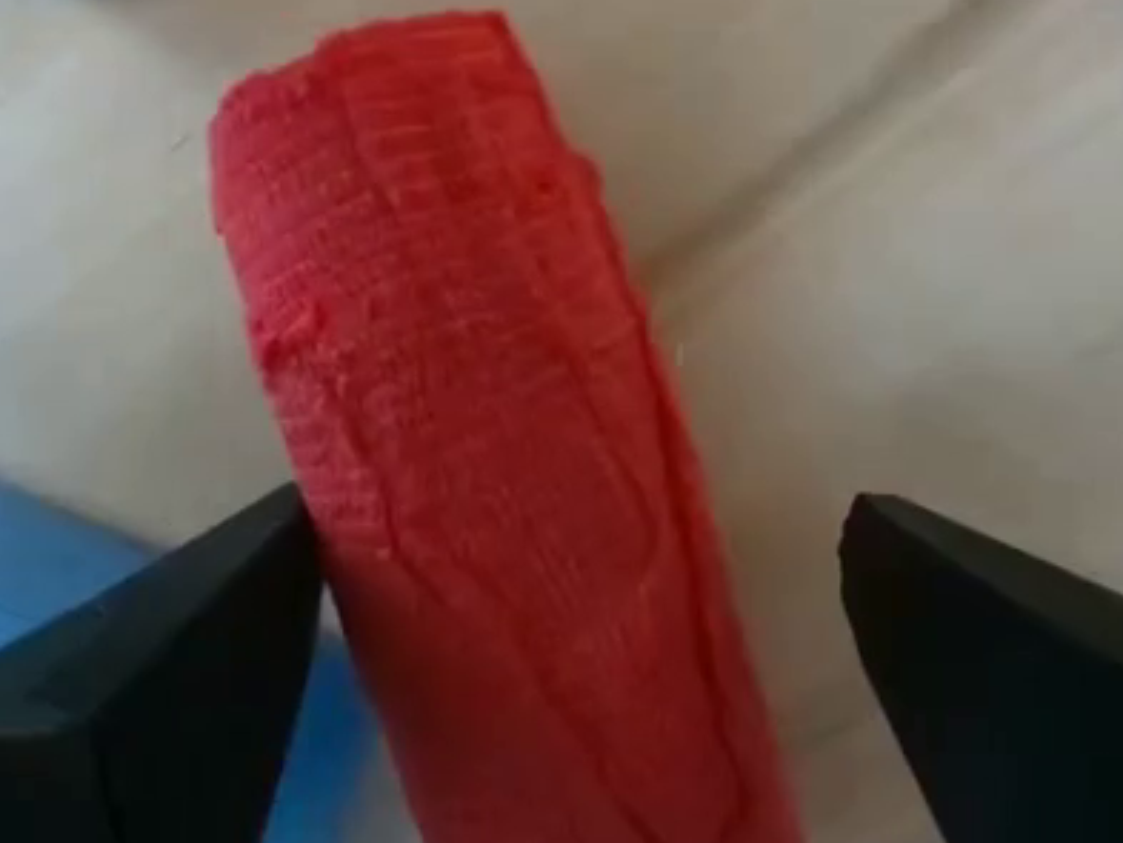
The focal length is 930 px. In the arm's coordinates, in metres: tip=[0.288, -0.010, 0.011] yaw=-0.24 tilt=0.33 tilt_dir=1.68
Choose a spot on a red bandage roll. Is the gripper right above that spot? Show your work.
Red bandage roll: pixel (467, 412)
Spot straight below the gripper: (584, 524)
Offset right in the image ≈ -0.011 m
Offset up in the image ≈ 0.015 m
Image right, in the arm's axes = (cos(yaw), sin(yaw)) = (cos(-0.24), sin(-0.24)) = (0.971, -0.238)
Image up, in the arm's axes = (-sin(yaw), cos(yaw)) = (0.238, 0.971)
Move = offset right × image right + offset up × image up = -0.011 × (0.971, -0.238) + 0.015 × (0.238, 0.971) = (-0.007, 0.017) m
New position = tip + move = (0.288, -0.010) + (-0.007, 0.017) = (0.281, 0.007) m
Length of the move = √((-0.007)² + 0.017²) = 0.018 m
Lined up (within 0.02 m)? 0.018 < 0.02, so yes
